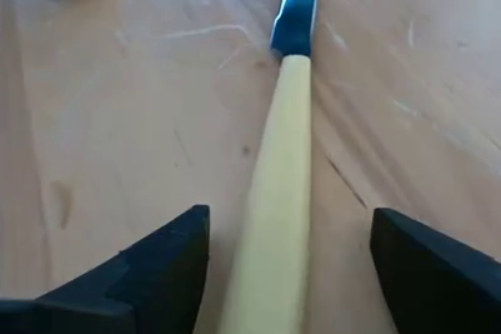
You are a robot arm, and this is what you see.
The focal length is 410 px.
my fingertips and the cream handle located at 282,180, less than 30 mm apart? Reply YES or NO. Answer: YES
